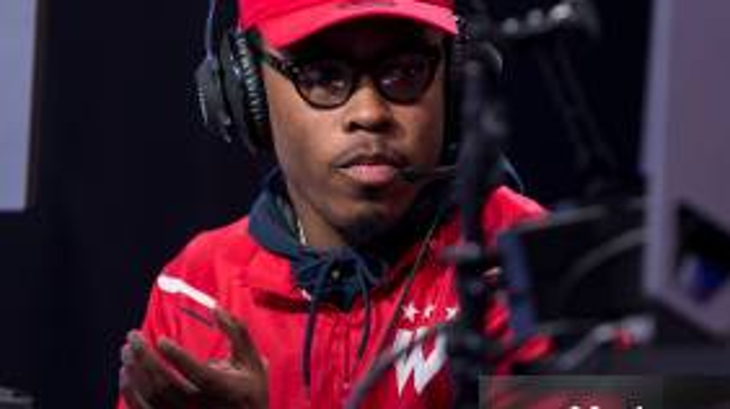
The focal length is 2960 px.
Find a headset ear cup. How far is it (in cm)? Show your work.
Position in the image: (249, 94)
Endpoints: (234, 29), (260, 154)
Span in pixels = √((260 - 234)² + (154 - 29)²) = 128 px
Real span ≈ 11.1 cm
Depth = focal length · real span / span in pixels = 2960 · 11.1 / 128 = 256.7 cm
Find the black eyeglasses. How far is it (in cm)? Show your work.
Position in the image: (350, 73)
Endpoints: (270, 66), (433, 73)
Span in pixels = √((433 - 270)² + (73 - 66)²) = 163 px
Real span ≈ 13.9 cm
Depth = focal length · real span / span in pixels = 2960 · 13.9 / 163 = 252.4 cm
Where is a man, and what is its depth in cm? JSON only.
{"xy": [291, 355], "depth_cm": 256.6}
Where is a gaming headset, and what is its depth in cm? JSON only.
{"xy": [242, 63], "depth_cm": 257.7}
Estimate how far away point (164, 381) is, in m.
2.164
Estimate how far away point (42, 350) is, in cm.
324.7
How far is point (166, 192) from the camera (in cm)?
321.8
